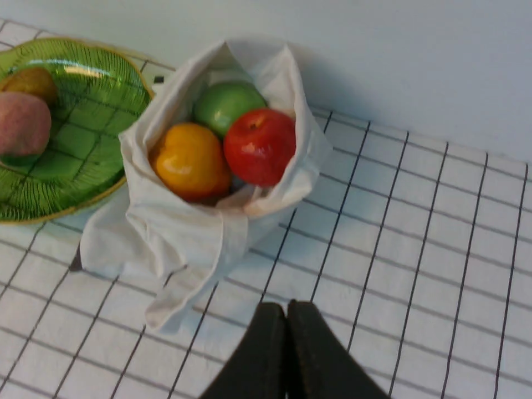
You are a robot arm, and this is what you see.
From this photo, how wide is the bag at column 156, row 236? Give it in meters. 0.167
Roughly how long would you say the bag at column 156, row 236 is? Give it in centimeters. 27.7
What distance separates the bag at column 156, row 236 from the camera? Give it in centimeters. 51.0
